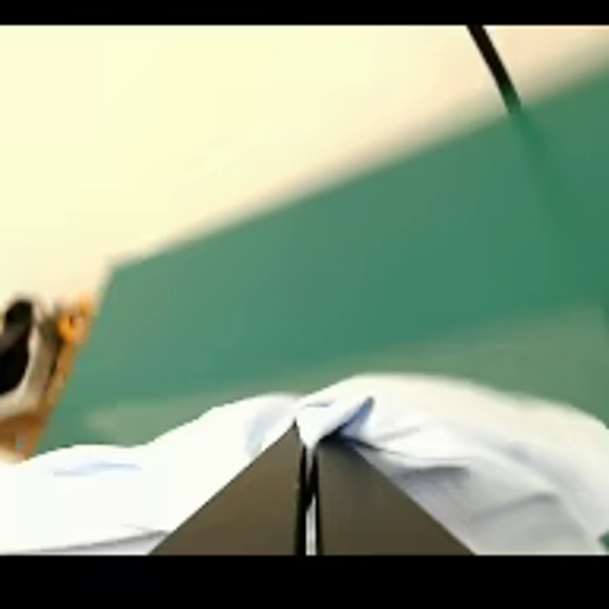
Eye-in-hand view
Operator: What depth would a depth sensor at the camera report for the spot at pixel <373, 496>? In cm, please. Number only.
Robot: 14.7
Operator: Is distance camera to the spot at pixel <295, 437> smaller than 40 centimeters? Return a boolean.
Robot: true
Operator: How far apart, point to point, are the spot at pixel <358, 512> and the spot at pixel <377, 509>? In cm, please. Number only.
Robot: 0.4
Operator: Distance of the spot at pixel <377, 509> from camera < 30 centimeters? Return a boolean.
Robot: true
Operator: What distance separates the spot at pixel <373, 522> from the camera? In cm, please. Number only.
Robot: 13.5
Operator: What distance separates the spot at pixel <358, 512> from the camera? In cm, please. Number only.
Robot: 14.0
Operator: Is the spot at pixel <361, 512> less than 7 centimeters from the camera? Return a boolean.
Robot: false
